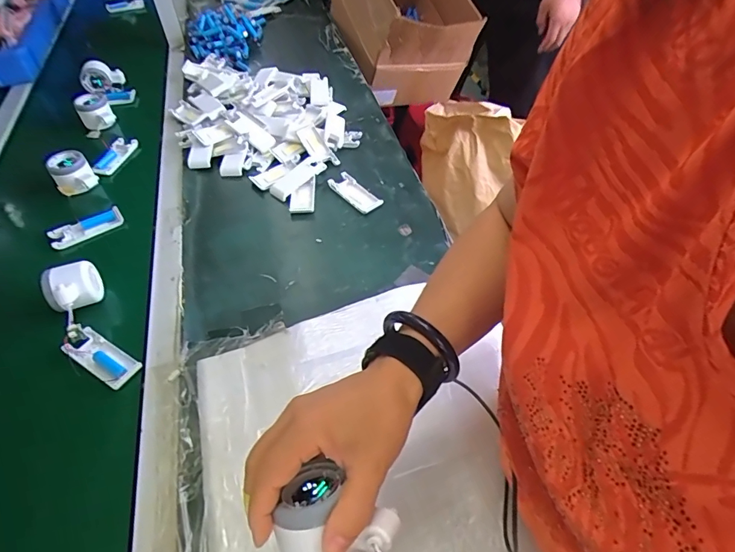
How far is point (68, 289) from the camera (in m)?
0.559
